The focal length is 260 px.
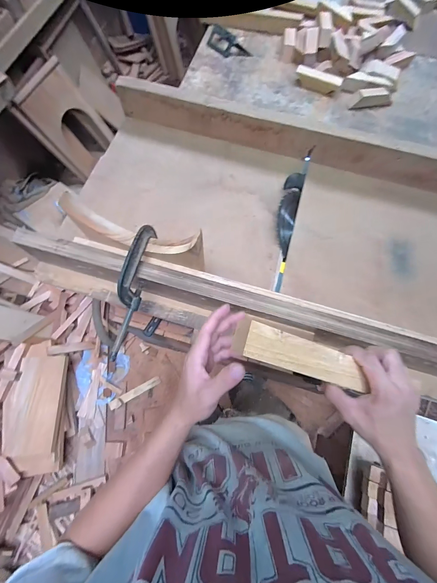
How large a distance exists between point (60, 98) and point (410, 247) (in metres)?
2.18

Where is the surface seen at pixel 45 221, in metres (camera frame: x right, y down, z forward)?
(-1.211, -0.488, 1.824)

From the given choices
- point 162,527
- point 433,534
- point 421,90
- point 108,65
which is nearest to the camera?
point 162,527

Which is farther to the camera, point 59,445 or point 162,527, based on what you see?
point 59,445

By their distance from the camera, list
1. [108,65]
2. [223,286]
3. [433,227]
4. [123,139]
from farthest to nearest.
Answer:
[108,65]
[123,139]
[433,227]
[223,286]

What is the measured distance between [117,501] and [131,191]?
699 millimetres

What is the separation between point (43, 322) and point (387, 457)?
1.56m

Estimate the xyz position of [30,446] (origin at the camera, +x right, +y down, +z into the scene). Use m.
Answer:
(-0.833, 0.685, 1.151)

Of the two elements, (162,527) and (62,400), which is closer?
(162,527)

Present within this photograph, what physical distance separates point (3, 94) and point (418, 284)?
1.80 meters

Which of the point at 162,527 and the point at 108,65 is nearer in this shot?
the point at 162,527

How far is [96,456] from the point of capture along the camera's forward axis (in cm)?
132.8

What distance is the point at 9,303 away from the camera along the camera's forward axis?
5.097ft

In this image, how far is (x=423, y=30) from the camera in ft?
3.70

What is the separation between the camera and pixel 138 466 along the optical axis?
0.33 metres

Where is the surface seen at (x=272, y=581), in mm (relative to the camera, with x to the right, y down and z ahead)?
(42, 223, 200)

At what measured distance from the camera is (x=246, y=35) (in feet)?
3.54

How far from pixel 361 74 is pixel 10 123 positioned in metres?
1.92

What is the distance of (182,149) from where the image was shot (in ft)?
2.68

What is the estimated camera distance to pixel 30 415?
1.19 meters

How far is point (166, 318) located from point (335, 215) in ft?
1.74

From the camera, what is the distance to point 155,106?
0.76 m

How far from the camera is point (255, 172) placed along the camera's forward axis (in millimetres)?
776
